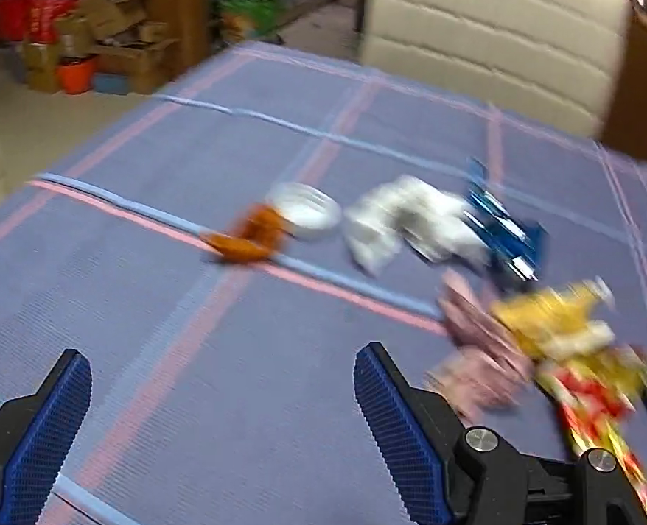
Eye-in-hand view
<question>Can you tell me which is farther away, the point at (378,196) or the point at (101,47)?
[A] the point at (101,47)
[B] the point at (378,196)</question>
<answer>[A] the point at (101,47)</answer>
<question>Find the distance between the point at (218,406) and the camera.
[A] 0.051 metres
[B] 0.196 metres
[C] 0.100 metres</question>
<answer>[B] 0.196 metres</answer>
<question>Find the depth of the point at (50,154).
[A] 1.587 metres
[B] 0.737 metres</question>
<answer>[A] 1.587 metres</answer>
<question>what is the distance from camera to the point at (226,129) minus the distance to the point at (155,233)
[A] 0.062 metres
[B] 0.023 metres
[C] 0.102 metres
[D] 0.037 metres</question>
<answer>[C] 0.102 metres</answer>
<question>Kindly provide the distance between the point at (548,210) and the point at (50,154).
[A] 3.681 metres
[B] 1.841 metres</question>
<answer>[B] 1.841 metres</answer>
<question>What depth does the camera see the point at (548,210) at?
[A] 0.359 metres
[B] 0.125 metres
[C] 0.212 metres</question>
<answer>[A] 0.359 metres</answer>
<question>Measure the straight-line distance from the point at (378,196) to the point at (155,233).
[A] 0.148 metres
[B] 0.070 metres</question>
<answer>[A] 0.148 metres</answer>
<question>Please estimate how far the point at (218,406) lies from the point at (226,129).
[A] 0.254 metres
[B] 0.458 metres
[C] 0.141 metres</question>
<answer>[A] 0.254 metres</answer>
